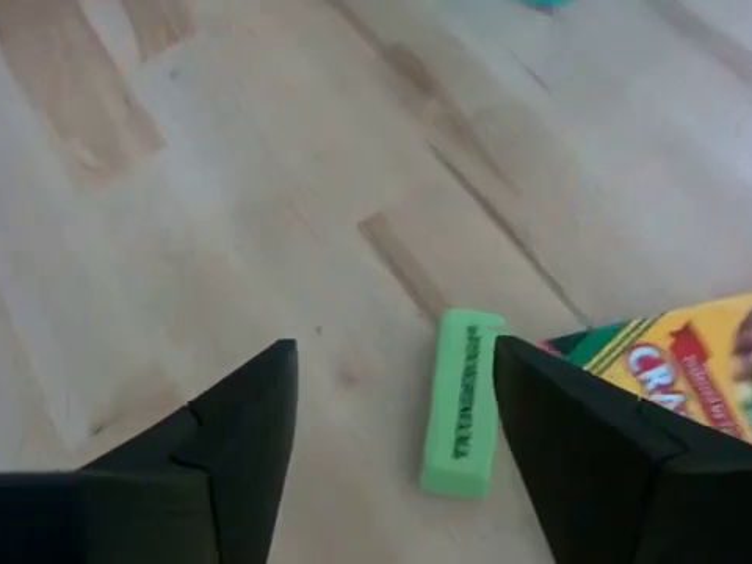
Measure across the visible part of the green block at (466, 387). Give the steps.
Actual size ≈ 5.9 cm
Edges: (453, 495), (476, 310)
Size in pixels = √((476 - 453)² + (495 - 310)²) = 186 px
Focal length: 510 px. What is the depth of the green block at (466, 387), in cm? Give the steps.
Distance = focal length × actual size / size in pixels = 510 × 5.9 / 186 = 16.2 cm
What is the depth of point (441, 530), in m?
0.160
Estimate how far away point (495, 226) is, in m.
0.193
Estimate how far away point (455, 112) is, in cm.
21.2
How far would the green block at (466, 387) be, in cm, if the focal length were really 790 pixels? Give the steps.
Distance = focal length × actual size / size in pixels = 790 × 5.9 / 186 = 25.1 cm
